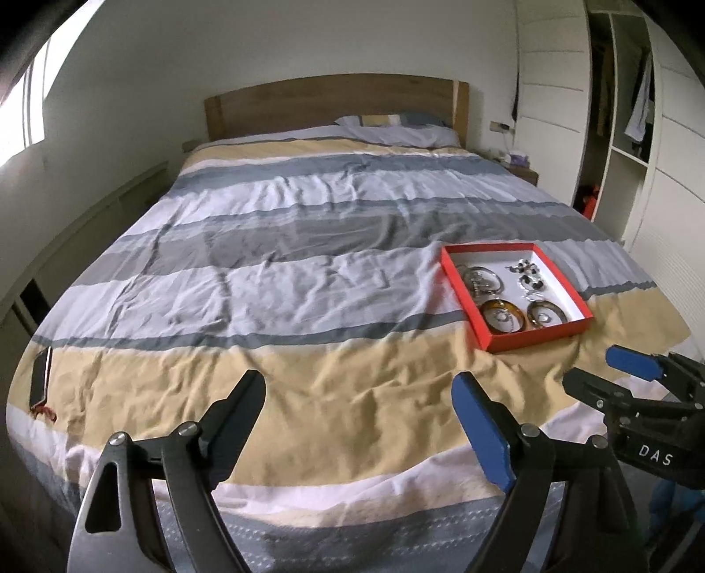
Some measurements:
Between the spot at pixel (285, 477) and the spot at pixel (489, 411), the greater distance from the camera belongs to the spot at pixel (285, 477).
The photo places the spot at pixel (576, 178) at a depth of 1.140 m.
From the spot at pixel (385, 368) to the spot at pixel (222, 362) it is 0.200 m.
The camera's distance to the spot at pixel (385, 368) comes out to 0.294 m.
From the viewpoint of this photo, the spot at pixel (389, 481) is 0.183 m away.
